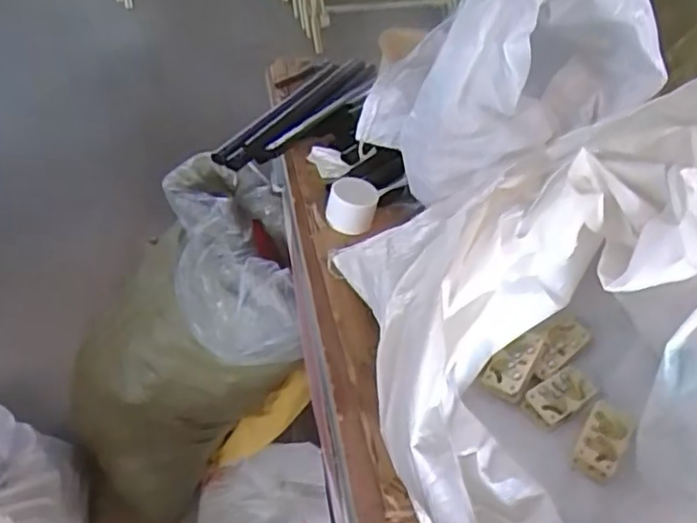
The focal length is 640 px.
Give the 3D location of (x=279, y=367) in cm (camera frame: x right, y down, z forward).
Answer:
(-13.3, 20.7, 123.7)

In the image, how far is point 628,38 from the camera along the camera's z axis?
72.8 centimetres

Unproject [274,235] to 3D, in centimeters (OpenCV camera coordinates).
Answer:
(-14.9, -5.2, 127.4)

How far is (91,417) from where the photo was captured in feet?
4.475

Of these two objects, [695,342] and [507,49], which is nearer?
[695,342]

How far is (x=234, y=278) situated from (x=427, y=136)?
55.9cm

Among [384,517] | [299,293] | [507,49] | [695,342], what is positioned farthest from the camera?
[299,293]

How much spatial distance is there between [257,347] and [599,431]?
689mm

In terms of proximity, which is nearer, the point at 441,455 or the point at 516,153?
the point at 441,455

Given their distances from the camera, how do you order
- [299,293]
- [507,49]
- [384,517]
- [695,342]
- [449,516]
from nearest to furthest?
[449,516] < [695,342] < [384,517] < [507,49] < [299,293]

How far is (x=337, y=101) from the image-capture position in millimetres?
1022

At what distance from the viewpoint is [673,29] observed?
77.1 cm

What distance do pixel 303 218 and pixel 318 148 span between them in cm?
13.2

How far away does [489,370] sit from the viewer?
677 millimetres

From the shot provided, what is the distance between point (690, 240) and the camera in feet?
1.534

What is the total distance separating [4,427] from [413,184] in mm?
1065

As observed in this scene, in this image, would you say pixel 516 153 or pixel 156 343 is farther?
pixel 156 343

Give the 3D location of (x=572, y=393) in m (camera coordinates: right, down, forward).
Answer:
(0.236, 0.139, 0.663)

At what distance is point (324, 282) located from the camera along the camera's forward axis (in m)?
0.802

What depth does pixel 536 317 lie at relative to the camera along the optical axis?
659 mm

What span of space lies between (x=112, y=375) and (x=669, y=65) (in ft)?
3.679

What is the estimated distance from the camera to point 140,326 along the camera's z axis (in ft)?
4.182

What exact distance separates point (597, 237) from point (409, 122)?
256 mm
